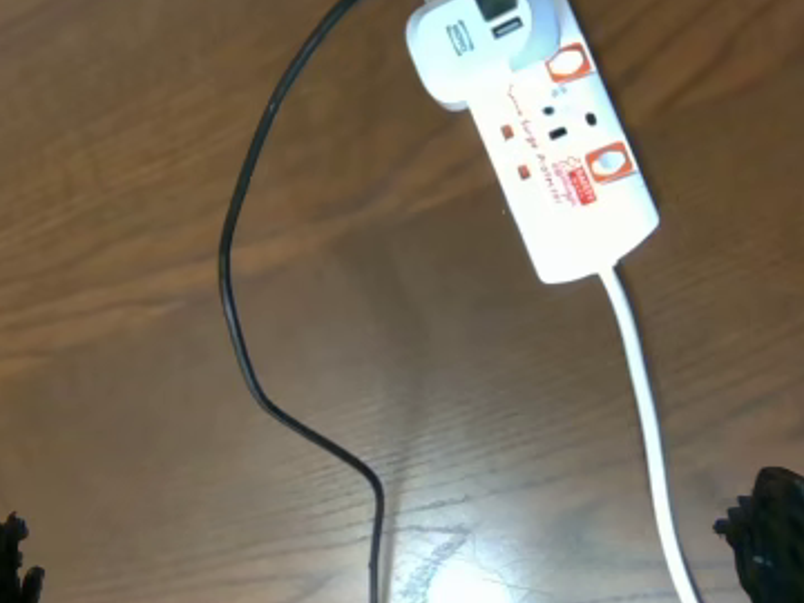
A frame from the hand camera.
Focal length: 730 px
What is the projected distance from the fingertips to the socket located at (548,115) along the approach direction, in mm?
296 mm
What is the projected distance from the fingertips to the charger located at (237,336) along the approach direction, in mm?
302 mm
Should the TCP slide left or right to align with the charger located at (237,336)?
left
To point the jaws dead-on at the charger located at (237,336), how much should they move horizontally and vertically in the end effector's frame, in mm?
left: 68 mm, then down: 129 mm
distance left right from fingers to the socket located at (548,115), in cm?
right: 9.7 cm
